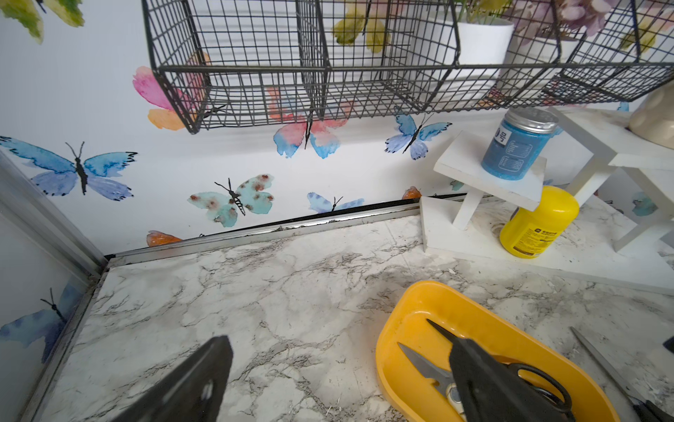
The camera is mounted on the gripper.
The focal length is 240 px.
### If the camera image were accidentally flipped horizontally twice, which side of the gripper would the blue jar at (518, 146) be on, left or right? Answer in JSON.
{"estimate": "right"}

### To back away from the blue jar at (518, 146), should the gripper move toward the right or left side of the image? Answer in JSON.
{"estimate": "left"}

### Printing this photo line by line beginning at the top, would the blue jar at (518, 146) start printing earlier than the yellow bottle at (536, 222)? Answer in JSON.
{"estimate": "yes"}

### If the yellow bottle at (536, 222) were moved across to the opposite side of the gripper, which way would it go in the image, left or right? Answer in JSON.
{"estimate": "left"}

